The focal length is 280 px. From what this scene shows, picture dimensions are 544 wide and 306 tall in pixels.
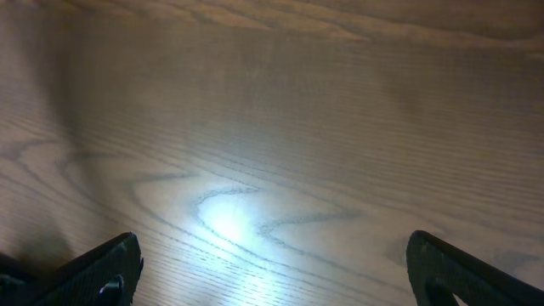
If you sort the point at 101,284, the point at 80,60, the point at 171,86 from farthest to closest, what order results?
the point at 80,60 > the point at 171,86 > the point at 101,284

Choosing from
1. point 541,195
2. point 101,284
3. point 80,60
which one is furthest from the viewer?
point 80,60

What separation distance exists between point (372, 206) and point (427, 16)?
7.76 inches

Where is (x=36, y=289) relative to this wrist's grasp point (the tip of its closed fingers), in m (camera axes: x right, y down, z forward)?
(-0.049, -0.006, -0.038)

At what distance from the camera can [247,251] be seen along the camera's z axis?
0.325m

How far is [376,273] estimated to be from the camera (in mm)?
291

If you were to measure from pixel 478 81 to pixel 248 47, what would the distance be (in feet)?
0.774

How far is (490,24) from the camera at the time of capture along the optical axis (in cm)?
25.7

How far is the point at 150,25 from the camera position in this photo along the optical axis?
0.343m

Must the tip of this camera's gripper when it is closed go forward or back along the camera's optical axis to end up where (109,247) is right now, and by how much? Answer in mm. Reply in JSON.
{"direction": "back", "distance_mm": 18}

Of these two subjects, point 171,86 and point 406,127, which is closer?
point 406,127

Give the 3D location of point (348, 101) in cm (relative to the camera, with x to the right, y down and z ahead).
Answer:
(8.4, -5.3, 29.0)

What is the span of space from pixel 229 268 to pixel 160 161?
156 mm

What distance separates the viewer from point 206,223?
13.21 inches

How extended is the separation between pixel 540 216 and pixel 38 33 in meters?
0.633

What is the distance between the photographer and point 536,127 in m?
0.252

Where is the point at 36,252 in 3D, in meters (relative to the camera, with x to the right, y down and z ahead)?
(-0.345, 0.149, 0.404)

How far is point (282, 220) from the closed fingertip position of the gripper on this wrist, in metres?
0.223

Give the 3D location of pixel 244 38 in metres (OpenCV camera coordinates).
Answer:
(-0.029, -0.129, 0.314)

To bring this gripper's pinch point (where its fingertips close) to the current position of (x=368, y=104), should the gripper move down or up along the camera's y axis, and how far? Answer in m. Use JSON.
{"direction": "up", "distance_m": 0.083}

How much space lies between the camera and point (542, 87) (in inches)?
9.83

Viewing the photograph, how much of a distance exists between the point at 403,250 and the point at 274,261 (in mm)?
140

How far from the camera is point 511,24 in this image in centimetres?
25.3

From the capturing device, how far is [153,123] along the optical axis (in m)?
0.347

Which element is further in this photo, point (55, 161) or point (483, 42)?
point (55, 161)

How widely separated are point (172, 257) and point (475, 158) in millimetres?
357

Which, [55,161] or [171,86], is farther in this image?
[55,161]
